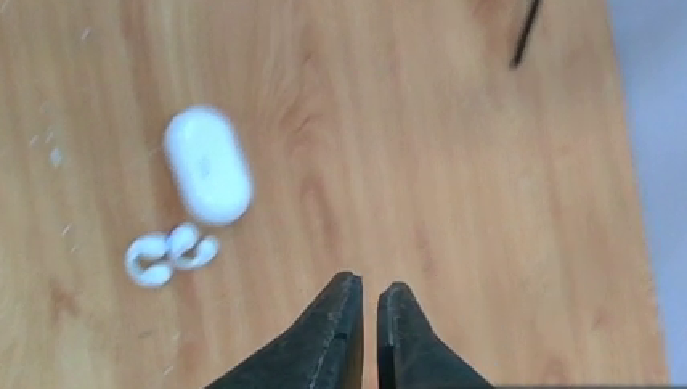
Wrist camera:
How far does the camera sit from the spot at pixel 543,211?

around 55.9 cm

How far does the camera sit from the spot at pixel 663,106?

around 60.1 cm

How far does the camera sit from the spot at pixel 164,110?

around 40.7 cm

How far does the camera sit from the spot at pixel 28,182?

around 36.6 cm

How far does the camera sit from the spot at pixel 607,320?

around 58.6 cm

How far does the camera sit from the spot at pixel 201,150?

around 39.1 cm

